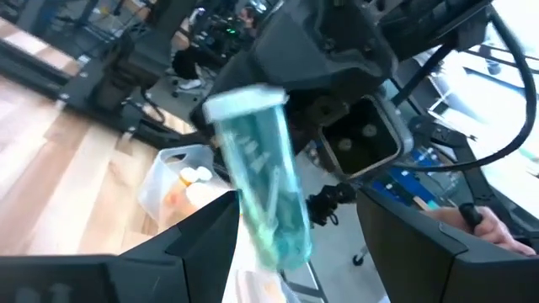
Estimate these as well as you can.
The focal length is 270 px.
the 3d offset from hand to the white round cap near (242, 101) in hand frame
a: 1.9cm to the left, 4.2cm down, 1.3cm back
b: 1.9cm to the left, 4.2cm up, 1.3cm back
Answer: b
